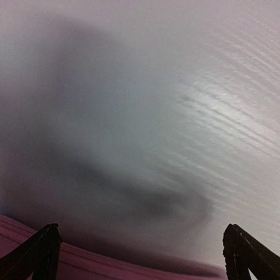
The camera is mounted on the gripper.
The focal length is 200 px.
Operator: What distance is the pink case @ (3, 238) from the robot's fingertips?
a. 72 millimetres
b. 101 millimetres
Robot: b
